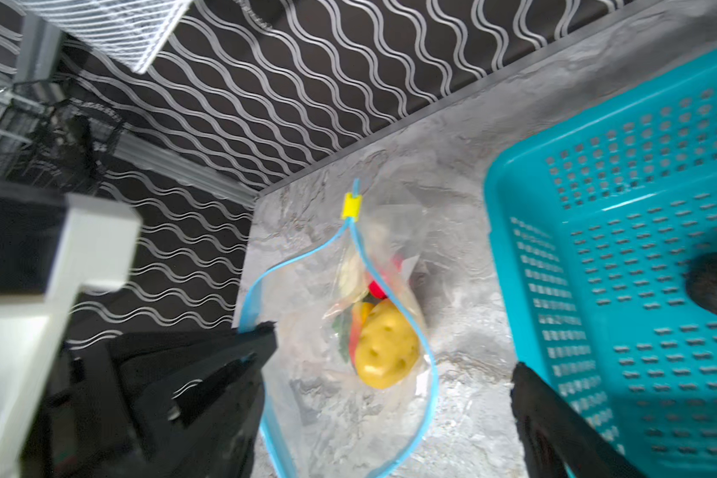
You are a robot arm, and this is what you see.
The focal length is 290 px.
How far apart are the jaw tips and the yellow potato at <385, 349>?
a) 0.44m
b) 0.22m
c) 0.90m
b) 0.22m
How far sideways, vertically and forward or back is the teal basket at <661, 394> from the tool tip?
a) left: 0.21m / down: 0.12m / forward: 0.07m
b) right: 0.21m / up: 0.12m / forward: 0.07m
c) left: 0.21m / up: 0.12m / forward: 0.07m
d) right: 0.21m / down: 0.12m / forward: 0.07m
d) right: 0.21m / down: 0.12m / forward: 0.07m
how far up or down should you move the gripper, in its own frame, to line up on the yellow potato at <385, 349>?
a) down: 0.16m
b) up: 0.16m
a) down: 0.16m
